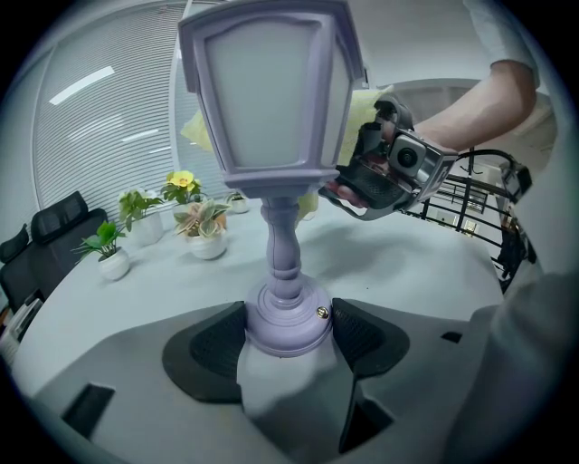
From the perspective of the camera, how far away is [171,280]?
0.478ft

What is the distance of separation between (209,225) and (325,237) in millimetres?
182

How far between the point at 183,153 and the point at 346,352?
0.942m

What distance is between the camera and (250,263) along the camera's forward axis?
180 millimetres

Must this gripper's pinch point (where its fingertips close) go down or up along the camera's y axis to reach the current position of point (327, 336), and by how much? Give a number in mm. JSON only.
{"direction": "down", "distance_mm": 32}

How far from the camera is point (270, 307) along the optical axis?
89 mm

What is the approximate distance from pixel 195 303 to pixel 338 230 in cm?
25.3

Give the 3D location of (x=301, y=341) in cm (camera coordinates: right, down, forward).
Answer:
(0.8, 7.1, 7.5)

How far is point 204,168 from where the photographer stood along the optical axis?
66.6cm

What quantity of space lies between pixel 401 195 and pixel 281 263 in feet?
0.394

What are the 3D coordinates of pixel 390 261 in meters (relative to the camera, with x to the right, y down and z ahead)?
(0.136, 0.039, 0.158)

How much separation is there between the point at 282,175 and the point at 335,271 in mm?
139

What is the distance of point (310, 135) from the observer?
1.53 inches

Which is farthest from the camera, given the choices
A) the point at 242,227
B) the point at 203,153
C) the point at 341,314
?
the point at 203,153

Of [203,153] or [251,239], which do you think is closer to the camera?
[251,239]

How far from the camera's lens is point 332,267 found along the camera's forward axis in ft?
0.527

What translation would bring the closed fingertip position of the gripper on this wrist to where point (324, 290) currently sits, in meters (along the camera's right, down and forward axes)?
(0.024, 0.000, 0.008)

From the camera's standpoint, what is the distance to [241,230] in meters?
0.289

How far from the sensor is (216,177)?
721 mm

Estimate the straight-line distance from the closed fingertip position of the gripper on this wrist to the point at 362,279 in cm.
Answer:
7.8

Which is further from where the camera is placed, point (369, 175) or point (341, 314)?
point (369, 175)

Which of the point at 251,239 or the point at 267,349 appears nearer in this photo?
the point at 267,349

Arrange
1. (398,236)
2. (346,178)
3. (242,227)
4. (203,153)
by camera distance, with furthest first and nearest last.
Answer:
(203,153)
(242,227)
(398,236)
(346,178)

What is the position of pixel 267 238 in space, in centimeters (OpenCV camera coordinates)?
(-4.1, 1.1, 24.7)

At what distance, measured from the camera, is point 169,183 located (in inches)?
10.30

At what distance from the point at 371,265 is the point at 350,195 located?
0.332 feet

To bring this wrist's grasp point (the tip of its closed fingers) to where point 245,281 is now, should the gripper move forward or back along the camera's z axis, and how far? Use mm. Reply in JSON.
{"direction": "forward", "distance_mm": 38}
